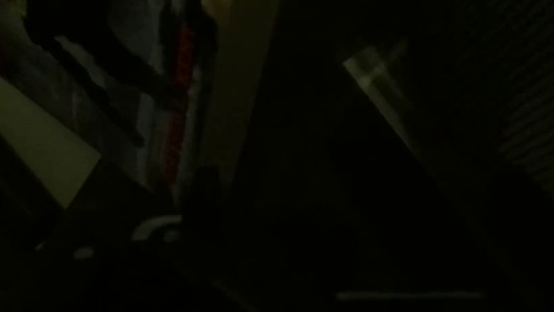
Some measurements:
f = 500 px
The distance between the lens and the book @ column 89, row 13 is 19 cm.
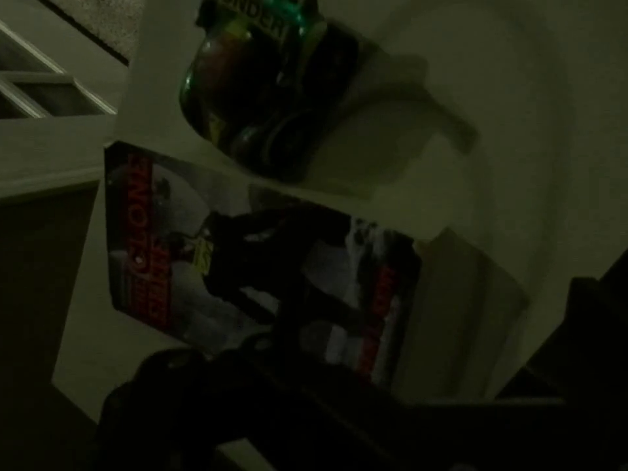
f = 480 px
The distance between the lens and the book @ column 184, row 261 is 25 cm.
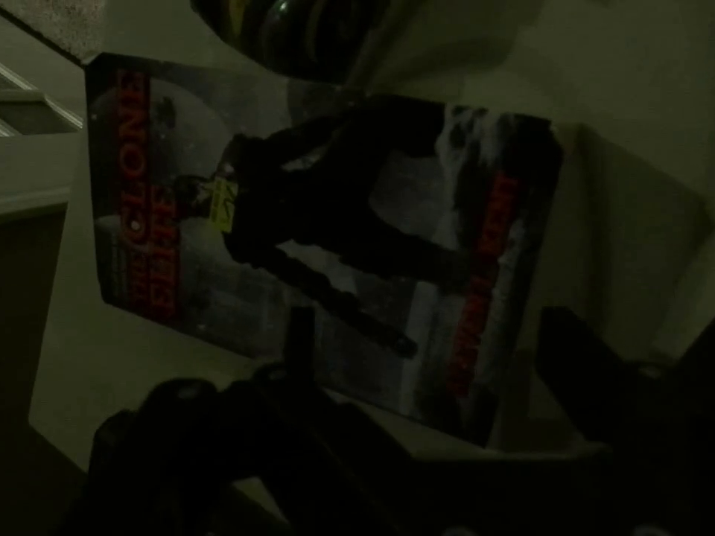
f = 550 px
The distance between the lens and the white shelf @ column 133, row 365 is 28 cm.
